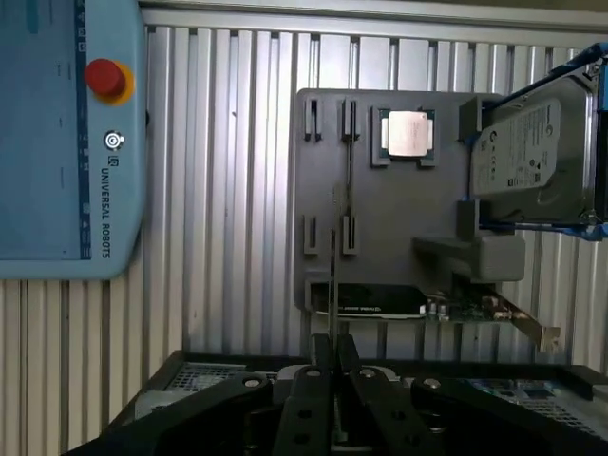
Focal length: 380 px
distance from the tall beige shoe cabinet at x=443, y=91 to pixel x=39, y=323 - no tall beige shoe cabinet in view
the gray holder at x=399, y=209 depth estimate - 14.6 inches
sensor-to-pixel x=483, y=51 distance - 14.8 inches
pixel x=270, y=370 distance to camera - 14.1 inches
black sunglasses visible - false
